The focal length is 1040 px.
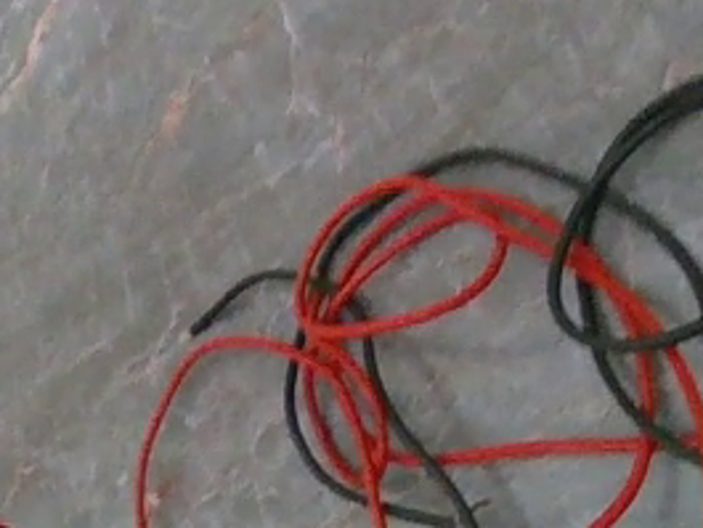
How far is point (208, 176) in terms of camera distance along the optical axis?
0.36 metres

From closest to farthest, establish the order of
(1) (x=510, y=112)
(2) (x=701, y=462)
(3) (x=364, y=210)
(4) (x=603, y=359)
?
(2) (x=701, y=462) → (4) (x=603, y=359) → (1) (x=510, y=112) → (3) (x=364, y=210)

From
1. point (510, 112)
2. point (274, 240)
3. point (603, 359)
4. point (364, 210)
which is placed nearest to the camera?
point (603, 359)

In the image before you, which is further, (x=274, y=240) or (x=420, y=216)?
(x=274, y=240)

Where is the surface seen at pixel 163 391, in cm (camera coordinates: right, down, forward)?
(-6.4, 4.3, 35.5)

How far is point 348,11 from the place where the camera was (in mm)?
323

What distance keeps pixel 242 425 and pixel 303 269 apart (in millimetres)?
58

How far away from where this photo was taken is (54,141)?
0.43 metres

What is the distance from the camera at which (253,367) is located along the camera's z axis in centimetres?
32.8

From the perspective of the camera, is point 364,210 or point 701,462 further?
point 364,210

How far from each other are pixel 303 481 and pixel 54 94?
21.6 centimetres

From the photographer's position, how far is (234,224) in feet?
1.13

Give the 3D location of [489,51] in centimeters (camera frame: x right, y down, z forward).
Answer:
(3.8, -5.9, 28.4)

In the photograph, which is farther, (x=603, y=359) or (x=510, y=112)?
(x=510, y=112)

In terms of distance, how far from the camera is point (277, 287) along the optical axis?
32.6 centimetres

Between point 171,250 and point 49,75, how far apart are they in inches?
4.85

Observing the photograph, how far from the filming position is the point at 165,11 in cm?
38.9

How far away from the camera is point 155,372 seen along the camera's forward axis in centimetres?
36.0

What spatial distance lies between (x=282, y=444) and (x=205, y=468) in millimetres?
35

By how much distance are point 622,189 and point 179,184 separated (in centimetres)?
17.3

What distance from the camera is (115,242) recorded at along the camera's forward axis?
38.8 cm

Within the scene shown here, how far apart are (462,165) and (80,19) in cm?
21.7

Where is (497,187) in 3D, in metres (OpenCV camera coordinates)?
(0.039, -0.021, 0.274)
